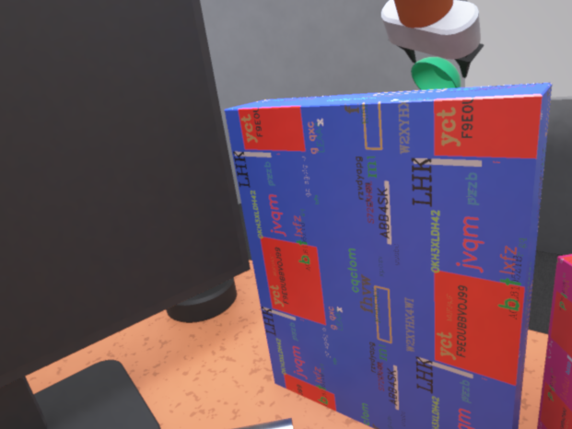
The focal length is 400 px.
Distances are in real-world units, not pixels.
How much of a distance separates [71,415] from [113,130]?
0.288 metres

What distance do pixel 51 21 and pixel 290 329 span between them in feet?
1.055

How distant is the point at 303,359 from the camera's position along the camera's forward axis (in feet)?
1.240

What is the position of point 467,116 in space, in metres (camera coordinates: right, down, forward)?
(0.099, -0.054, 0.213)

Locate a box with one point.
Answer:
[398,251]

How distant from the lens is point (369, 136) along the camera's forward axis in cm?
25.3

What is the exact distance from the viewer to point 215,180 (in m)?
0.429

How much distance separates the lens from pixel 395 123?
0.239 meters

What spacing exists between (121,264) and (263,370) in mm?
190

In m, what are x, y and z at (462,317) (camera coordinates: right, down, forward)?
(0.118, 0.068, 0.260)

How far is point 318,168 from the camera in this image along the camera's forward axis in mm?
287

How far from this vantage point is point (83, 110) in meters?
0.341

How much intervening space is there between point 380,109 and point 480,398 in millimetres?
211

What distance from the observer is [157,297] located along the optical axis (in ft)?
1.372

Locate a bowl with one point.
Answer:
(435, 75)

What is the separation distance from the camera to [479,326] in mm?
255
